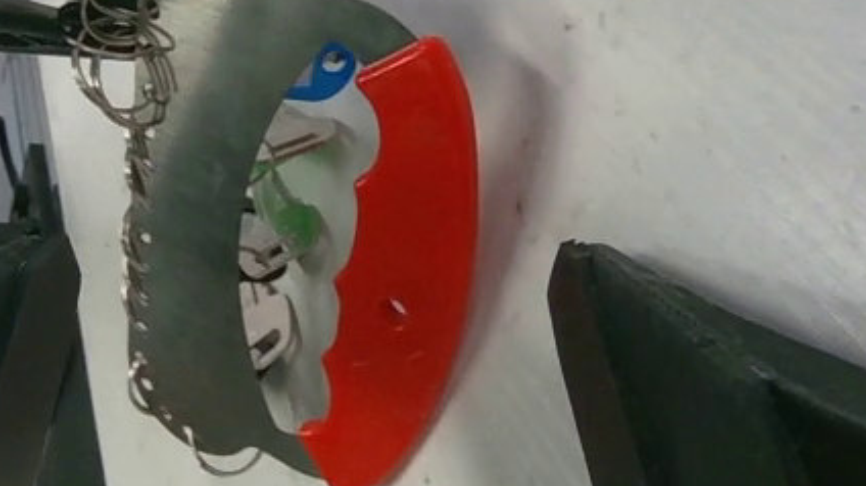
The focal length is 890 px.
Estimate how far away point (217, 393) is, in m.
0.201
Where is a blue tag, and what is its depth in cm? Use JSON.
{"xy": [327, 72], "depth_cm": 18.2}
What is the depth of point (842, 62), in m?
0.119
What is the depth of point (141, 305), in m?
0.197
